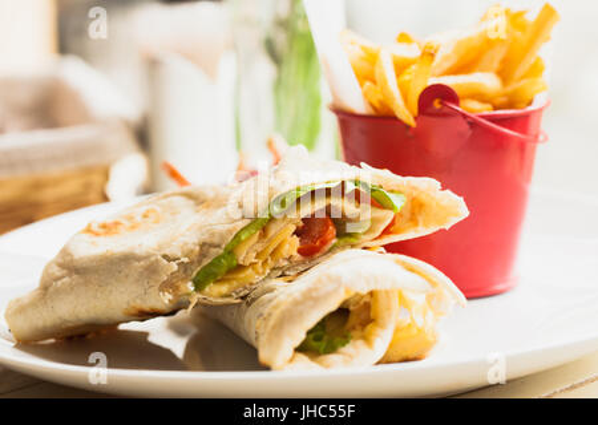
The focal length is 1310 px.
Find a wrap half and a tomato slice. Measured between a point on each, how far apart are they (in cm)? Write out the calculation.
Wrap half: pixel (225, 243), depth ≈ 42.3 cm
Tomato slice: pixel (315, 234), depth ≈ 44.7 cm
Offset in the image plane ≈ 3.0 cm
Depth offset = 44.7 - 42.3 = 2.4 cm
Straight-line distance = √(offset in the image plane² + depth offset²) = √(3.0² + 2.4²) = 3.8 cm
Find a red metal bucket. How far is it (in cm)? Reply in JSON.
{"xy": [463, 170], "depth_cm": 50.0}
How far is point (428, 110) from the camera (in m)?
0.488
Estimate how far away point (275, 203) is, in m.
0.425
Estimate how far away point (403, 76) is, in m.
0.492
